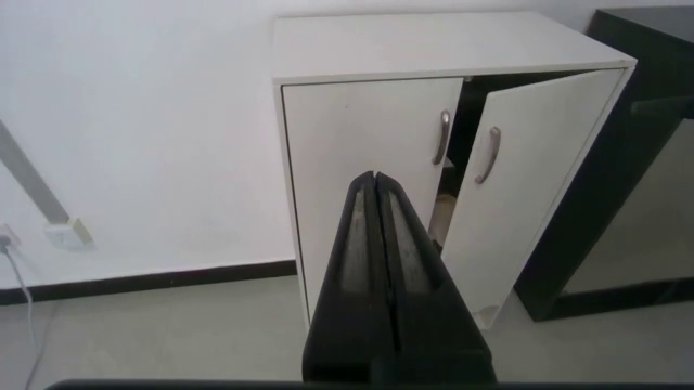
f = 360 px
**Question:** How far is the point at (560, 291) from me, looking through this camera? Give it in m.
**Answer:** ~0.898 m

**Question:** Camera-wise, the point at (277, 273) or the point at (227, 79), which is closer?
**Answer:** The point at (227, 79)

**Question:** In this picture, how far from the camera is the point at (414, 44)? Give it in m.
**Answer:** ~0.533 m

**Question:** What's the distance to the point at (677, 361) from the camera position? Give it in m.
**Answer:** ~1.008 m

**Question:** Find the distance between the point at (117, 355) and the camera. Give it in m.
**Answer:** ~0.963 m

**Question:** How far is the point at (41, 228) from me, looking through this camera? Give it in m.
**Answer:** ~0.884 m

